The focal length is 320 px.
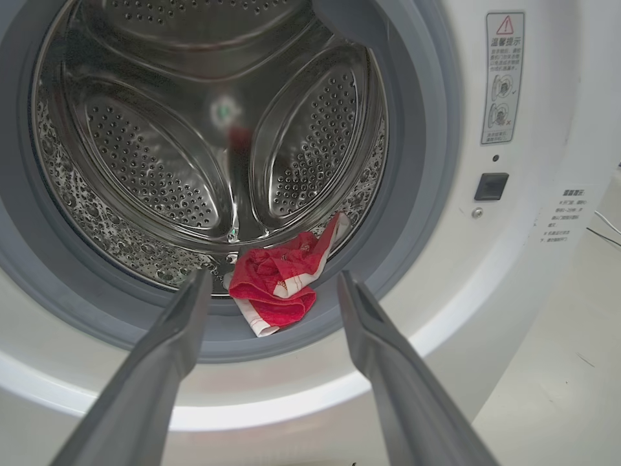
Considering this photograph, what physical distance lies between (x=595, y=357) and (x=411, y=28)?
90.9 centimetres

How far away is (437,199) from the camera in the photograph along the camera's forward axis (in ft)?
0.751

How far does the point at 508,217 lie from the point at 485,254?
32 millimetres

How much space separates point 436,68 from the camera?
18.8 centimetres

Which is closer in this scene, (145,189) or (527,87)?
(527,87)

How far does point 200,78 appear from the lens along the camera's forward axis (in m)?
0.459

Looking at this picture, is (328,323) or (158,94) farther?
(158,94)

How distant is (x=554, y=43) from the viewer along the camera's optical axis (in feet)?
0.622

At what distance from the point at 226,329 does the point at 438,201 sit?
0.191 metres

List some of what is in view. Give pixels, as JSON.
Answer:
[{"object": "drum", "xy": [157, 161]}]

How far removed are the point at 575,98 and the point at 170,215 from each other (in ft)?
1.792

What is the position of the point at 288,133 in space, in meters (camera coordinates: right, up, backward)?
(-0.039, 0.165, -0.545)

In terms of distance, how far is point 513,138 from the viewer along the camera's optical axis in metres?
0.216

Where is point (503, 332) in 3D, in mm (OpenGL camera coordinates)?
(174, -91, -300)

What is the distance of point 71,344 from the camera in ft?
0.752

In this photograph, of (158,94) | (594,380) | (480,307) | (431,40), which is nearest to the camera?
(431,40)

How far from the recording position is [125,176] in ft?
1.678

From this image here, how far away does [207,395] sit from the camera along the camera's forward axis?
275 mm
